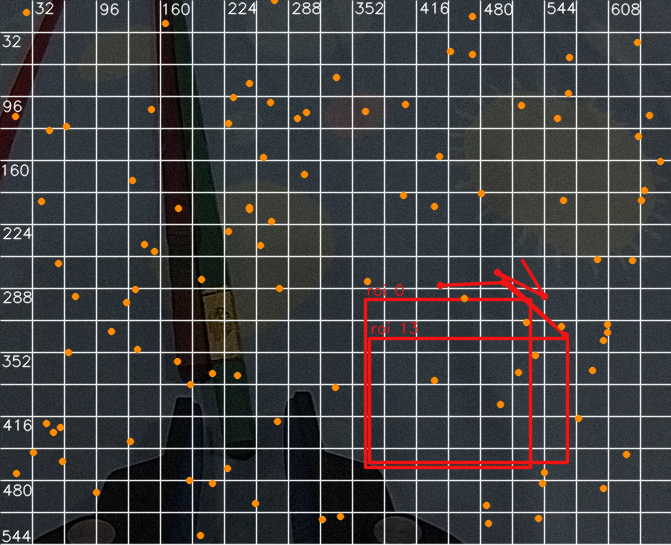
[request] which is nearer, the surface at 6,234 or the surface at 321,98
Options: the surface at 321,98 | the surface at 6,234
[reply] the surface at 6,234
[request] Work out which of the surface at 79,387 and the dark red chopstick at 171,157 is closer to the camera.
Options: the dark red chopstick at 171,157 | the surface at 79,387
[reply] the surface at 79,387
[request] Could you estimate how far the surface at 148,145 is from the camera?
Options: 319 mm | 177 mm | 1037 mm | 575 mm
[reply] 177 mm
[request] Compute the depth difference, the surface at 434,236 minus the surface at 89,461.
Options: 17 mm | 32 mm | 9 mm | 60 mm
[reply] 32 mm
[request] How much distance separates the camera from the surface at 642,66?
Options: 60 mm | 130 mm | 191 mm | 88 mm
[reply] 191 mm
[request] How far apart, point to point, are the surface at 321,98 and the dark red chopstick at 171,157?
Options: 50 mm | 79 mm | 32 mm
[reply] 50 mm
